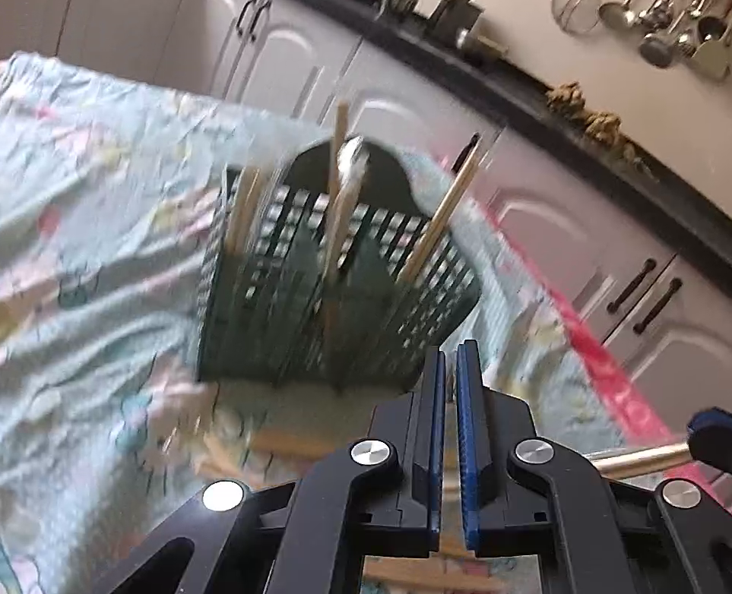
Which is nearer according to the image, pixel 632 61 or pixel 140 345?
pixel 140 345

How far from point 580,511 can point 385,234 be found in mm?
298

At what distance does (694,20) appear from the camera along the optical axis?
33.27 inches

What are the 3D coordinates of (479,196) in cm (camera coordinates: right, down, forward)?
(21.2, -19.0, 85.2)

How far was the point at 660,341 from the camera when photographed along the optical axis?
71.3 centimetres

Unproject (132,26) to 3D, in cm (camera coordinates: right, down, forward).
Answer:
(-80.5, -83.6, 120.8)

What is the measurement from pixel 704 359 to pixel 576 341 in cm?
35.7

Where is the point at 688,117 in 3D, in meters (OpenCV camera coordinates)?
(0.855, -0.476, 0.973)

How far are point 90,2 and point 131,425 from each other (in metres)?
1.420

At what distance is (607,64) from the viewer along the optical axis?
1063mm

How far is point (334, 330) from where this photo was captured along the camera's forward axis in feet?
0.996

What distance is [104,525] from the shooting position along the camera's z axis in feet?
0.629

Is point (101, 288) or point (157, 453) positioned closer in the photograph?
point (157, 453)

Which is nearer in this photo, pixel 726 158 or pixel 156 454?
pixel 156 454

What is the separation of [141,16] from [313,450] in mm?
1518

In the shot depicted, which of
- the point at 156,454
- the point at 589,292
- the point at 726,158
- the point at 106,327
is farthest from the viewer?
the point at 726,158

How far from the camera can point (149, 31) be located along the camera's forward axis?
1.269 meters

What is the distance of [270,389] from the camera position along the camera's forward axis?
319 millimetres

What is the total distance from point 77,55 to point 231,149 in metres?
1.126

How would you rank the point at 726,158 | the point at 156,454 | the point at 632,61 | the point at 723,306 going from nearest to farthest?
the point at 156,454
the point at 723,306
the point at 726,158
the point at 632,61

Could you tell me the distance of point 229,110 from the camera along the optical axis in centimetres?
61.7

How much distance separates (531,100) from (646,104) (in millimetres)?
404

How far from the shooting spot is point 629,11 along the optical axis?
0.966m
